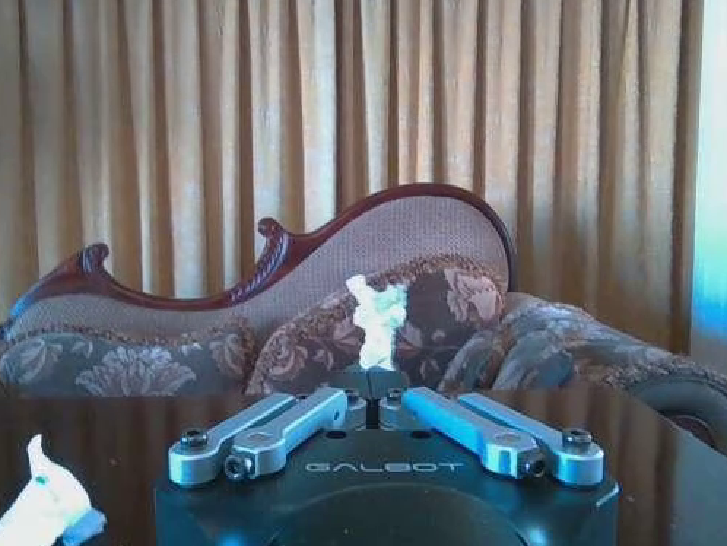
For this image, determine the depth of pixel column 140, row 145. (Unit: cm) About 227.7 centimetres
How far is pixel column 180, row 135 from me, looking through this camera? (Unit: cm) About 228.5 centimetres
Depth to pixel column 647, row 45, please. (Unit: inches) About 96.6 inches
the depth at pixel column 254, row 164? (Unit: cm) About 233.6 centimetres
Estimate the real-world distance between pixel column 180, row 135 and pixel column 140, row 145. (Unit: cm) About 16.7 centimetres
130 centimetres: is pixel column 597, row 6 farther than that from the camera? Yes
